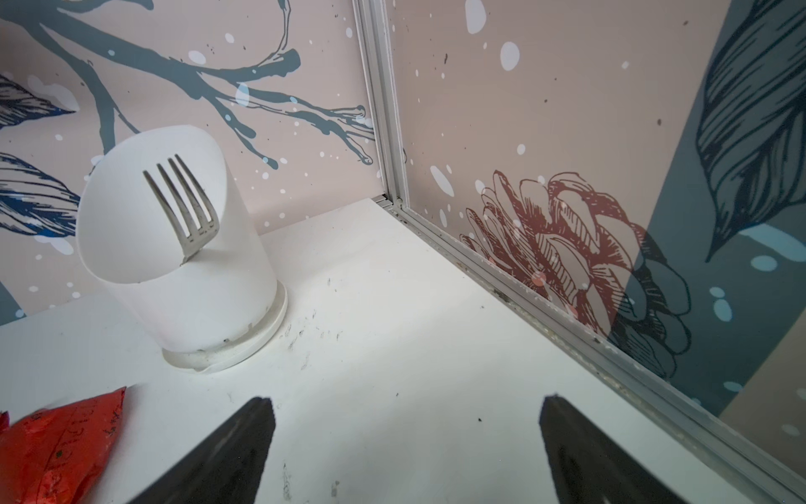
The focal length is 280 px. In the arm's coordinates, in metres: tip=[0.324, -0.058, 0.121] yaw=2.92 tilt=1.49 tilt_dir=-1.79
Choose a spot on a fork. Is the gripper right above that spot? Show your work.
Fork: pixel (202, 233)
Where the gripper would land: below the picture
Gap right in the picture ≈ -0.129 m
Gap up in the picture ≈ 0.106 m
Picture right, in the arm's axes = (cos(yaw), sin(yaw)) = (cos(2.92), sin(2.92)) = (-0.976, 0.220)
Picture up, in the arm's axes = (-sin(yaw), cos(yaw)) = (-0.220, -0.976)
Move = gap right × picture right + gap up × picture up = -0.129 × (-0.976, 0.220) + 0.106 × (-0.220, -0.976) = (0.103, -0.132) m
Goal = tip + move = (0.324, -0.058) + (0.103, -0.132) = (0.427, -0.190) m
Distance to move = √(0.103² + (-0.132)²) = 0.167 m
Lined up (within 0.02 m)? 0.167 ≥ 0.02, so no
